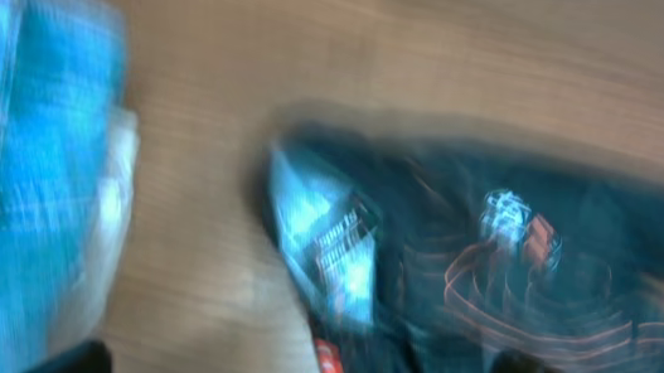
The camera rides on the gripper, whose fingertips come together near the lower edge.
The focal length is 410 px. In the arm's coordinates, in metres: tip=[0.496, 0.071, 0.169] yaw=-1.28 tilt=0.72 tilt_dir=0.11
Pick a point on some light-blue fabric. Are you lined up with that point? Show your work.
Light-blue fabric: pixel (13, 53)
Where the gripper would land if lowered straight down: (260, 336)
Gap right in the picture ~ -0.111 m
Gap up in the picture ~ 0.116 m
Picture right, in the arm's axes = (cos(yaw), sin(yaw)) = (cos(-1.28), sin(-1.28)) = (0.287, -0.958)
Picture up, in the arm's axes = (-sin(yaw), cos(yaw)) = (0.958, 0.287)
Move = gap right * picture right + gap up * picture up = -0.111 * (0.287, -0.958) + 0.116 * (0.958, 0.287) = (0.079, 0.140) m
New position = tip + move = (0.496, 0.071) + (0.079, 0.140) = (0.575, 0.211) m
Length of the move = sqrt(0.079**2 + 0.140**2) = 0.161 m
Lined up (within 0.02 m)? 0.161 >= 0.02, so no
